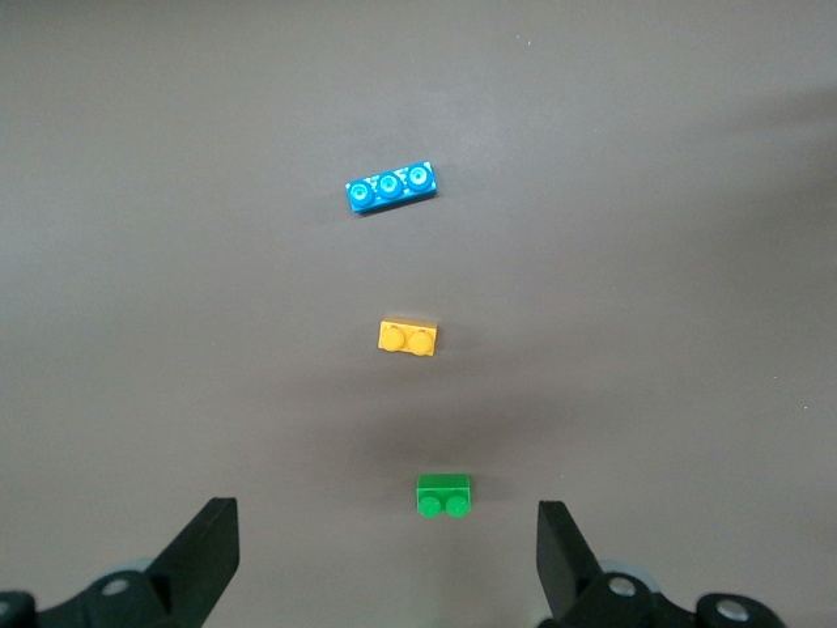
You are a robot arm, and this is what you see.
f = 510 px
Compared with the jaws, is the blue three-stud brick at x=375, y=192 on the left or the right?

left

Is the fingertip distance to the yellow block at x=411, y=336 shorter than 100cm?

yes

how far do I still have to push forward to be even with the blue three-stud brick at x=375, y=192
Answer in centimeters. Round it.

39cm

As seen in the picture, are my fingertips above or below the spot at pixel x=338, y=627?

above

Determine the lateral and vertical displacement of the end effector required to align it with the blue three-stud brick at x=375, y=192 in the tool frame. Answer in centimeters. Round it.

left by 4cm, up by 16cm

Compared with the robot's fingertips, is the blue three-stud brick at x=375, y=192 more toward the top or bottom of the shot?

top

